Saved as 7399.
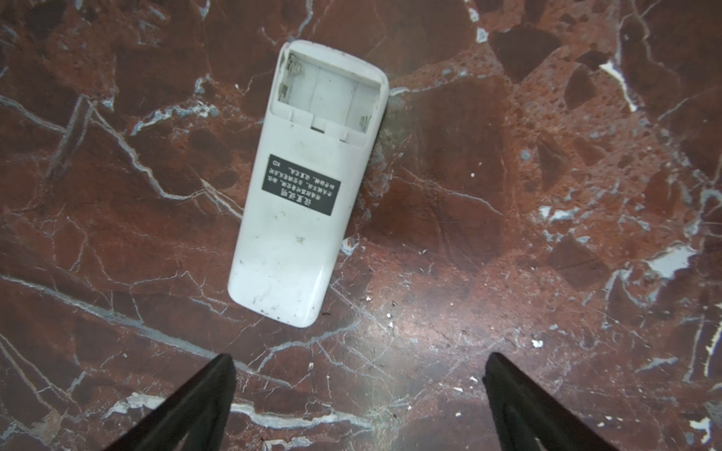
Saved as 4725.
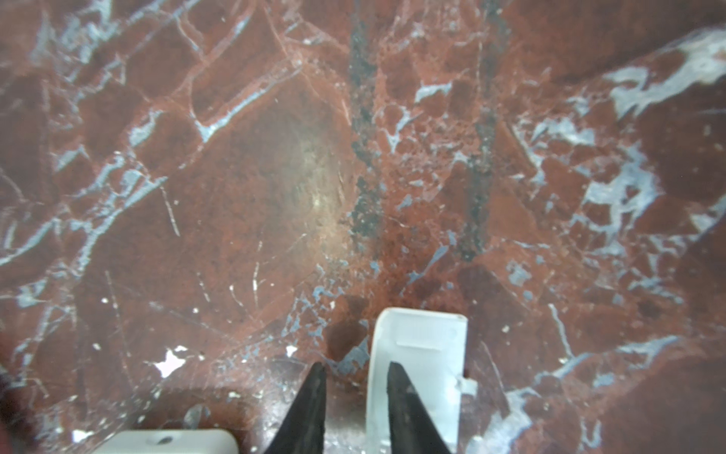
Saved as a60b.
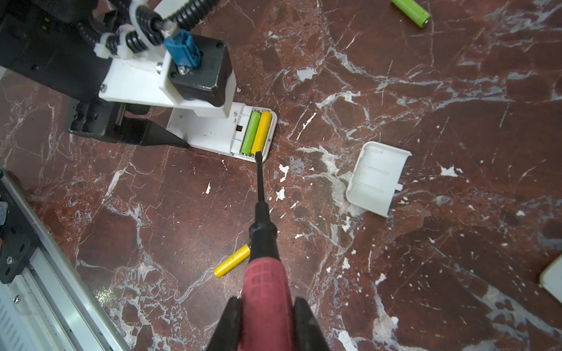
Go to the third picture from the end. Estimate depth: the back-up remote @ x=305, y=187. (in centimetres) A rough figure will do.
13

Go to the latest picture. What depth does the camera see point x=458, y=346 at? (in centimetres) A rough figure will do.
17

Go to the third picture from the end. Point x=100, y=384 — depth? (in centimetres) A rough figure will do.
18

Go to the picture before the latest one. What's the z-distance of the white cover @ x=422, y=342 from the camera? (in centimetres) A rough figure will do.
10

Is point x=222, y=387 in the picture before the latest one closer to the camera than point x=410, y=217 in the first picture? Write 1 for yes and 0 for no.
1

